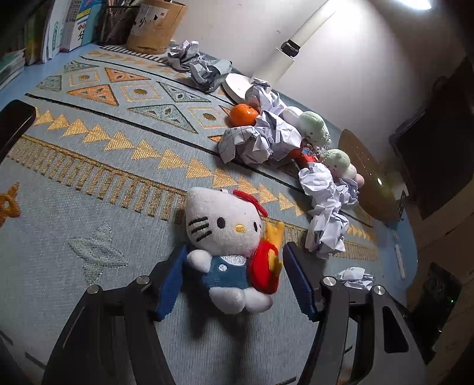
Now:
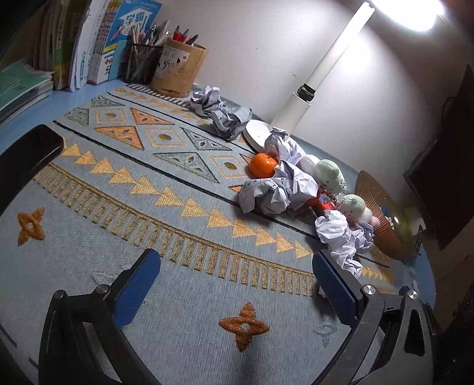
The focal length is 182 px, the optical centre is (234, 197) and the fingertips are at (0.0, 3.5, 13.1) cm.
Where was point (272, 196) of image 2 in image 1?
[254, 144]
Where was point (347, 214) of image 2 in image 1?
[331, 168]
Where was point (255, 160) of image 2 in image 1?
[235, 110]
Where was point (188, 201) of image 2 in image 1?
[165, 152]
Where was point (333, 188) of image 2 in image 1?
[317, 140]
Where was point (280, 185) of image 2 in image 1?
[262, 134]
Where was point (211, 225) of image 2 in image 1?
[190, 176]
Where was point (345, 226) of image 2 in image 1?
[329, 179]
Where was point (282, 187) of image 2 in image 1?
[264, 136]
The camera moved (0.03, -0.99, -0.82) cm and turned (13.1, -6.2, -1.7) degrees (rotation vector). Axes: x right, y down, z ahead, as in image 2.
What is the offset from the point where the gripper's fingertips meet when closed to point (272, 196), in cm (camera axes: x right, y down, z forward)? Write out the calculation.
In image 1: (254, 144)
Lens distortion: small
Corrected for the turn = (254, 144) rotated by (-13.1, 6.2, 1.7) degrees = (274, 187)
Shift in y = 187 - 196 = -9 px, too small to triangulate
Estimated depth ≈ 18.5 cm
Right of the camera = (x - centre x) · depth / focal length = (272 - 234) · 18.5 / 182 = 3.9 cm
Down from the camera = (y - centre y) · depth / focal length = (196 - 197) · 18.5 / 182 = -0.1 cm
Offset = (right, down, depth) - fingertips = (3.9, -0.1, 18.5) - (0.0, 3.5, 13.1) = (3.9, -3.6, 5.4) cm
Would closing now pinch that exact spot? no
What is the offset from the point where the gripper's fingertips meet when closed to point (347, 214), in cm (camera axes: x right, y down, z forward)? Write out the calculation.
In image 1: (331, 168)
Lens distortion: too large to triangulate
Estimated depth ≈ 24.1 cm
Right of the camera ≈ 17.3 cm
Down from the camera ≈ 2.6 cm
Offset = (right, down, depth) - fingertips = (17.3, 2.6, 24.1) - (0.0, 3.5, 13.1) = (17.3, -0.9, 11.0) cm
Would closing now pinch that exact spot? no
